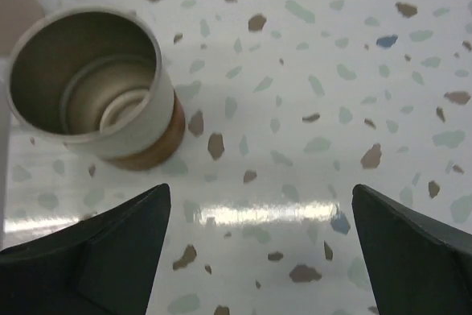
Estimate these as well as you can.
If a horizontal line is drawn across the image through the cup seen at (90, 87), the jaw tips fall below it.
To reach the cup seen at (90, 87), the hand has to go left.
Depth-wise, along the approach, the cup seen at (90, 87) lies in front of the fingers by 89 mm.
